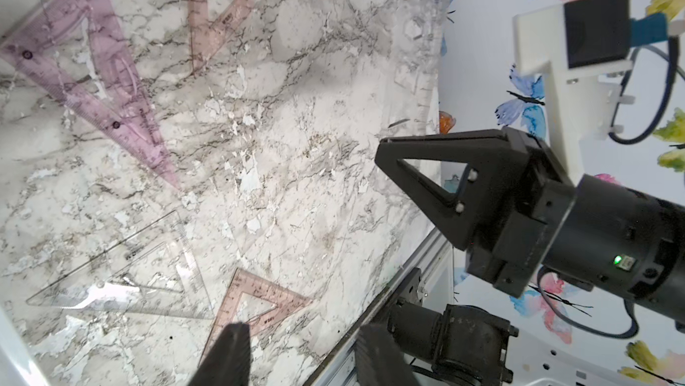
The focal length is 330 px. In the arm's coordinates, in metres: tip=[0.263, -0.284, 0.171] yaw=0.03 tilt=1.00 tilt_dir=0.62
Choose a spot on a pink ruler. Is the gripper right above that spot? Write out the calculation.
Pink ruler: at (121, 114)
Spot straight below the gripper: (88, 248)
Gap right in the picture ≈ 0.015 m
Gap up in the picture ≈ 0.072 m
Picture right, in the arm's axes = (cos(yaw), sin(yaw)) = (cos(0.03), sin(0.03)) = (1.000, 0.030)
Picture up, in the arm's axes = (-sin(yaw), cos(yaw)) = (-0.030, 1.000)
Move = gap right * picture right + gap up * picture up = 0.015 * (1.000, 0.030) + 0.072 * (-0.030, 1.000) = (0.013, 0.072) m
Goal = tip + move = (0.263, -0.284) + (0.013, 0.072) = (0.276, -0.212) m
Distance to move = sqrt(0.013^2 + 0.072^2) = 0.073 m
Lined up (within 0.02 m)? 0.073 >= 0.02, so no
